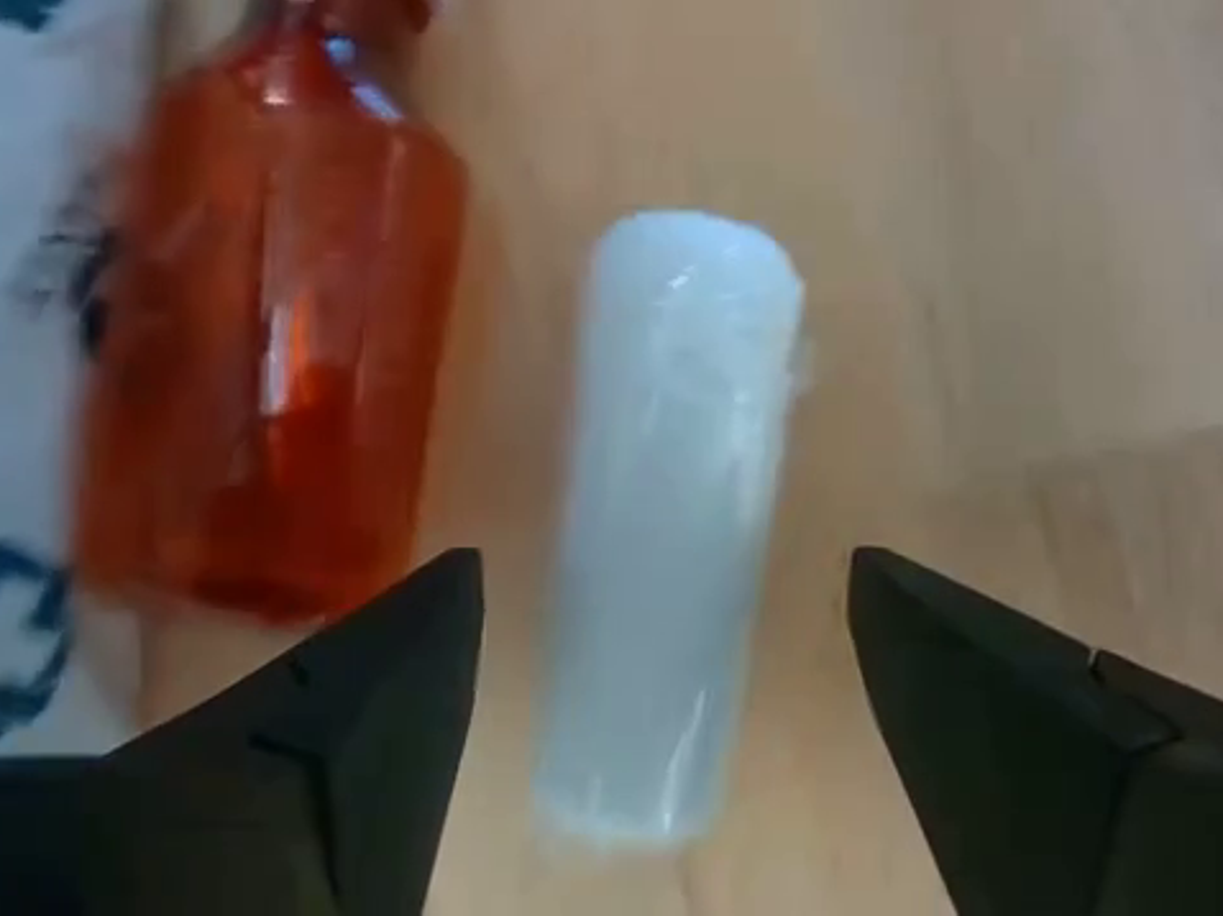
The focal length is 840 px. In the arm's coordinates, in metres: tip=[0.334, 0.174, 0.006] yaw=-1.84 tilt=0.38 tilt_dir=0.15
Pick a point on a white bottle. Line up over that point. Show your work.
White bottle: at (663, 507)
Where the gripper would land: (690, 598)
Offset right in the image ≈ -0.003 m
Offset up in the image ≈ 0.013 m
Image right, in the arm's axes = (cos(yaw), sin(yaw)) = (cos(-1.84), sin(-1.84)) = (-0.266, -0.964)
Image up, in the arm's axes = (-sin(yaw), cos(yaw)) = (0.964, -0.266)
Move = offset right × image right + offset up × image up = -0.003 × (-0.266, -0.964) + 0.013 × (0.964, -0.266) = (0.013, -0.001) m
Goal = tip + move = (0.334, 0.174) + (0.013, -0.001) = (0.347, 0.173) m
Length of the move = √(0.013² + (-0.001)²) = 0.013 m
Lined up to begin with (within 0.02 m)? 0.013 < 0.02, so yes
